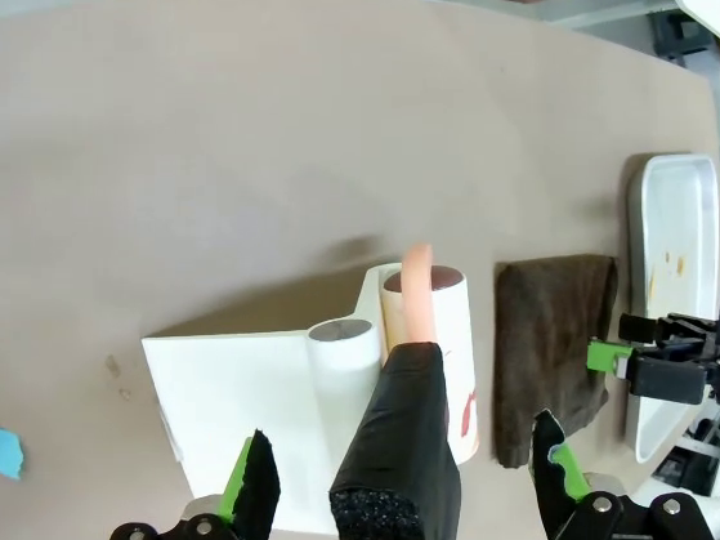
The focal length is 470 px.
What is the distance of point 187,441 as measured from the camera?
20.2cm

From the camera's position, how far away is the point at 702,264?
1.882 ft

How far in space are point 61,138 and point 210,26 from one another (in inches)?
3.48

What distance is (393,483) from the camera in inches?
3.72

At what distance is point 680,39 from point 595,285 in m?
3.34

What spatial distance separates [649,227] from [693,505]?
0.47 m

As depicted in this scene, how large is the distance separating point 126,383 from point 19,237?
0.271 ft

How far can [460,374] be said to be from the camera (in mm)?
225

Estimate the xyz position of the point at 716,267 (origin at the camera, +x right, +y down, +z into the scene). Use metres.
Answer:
(0.550, -0.009, 0.572)

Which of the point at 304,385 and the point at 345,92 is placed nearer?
the point at 304,385

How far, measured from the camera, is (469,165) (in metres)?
0.29

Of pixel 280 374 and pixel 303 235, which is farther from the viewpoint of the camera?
pixel 303 235

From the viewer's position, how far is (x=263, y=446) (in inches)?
4.88

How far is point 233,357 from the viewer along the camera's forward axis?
0.599ft

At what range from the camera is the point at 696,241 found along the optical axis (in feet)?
1.83

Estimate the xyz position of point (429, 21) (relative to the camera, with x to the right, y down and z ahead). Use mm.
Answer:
(44, -159, 267)

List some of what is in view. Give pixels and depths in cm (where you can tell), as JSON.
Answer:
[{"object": "white stand", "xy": [246, 396], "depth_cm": 18.5}, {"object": "roller handle", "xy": [417, 299]}]
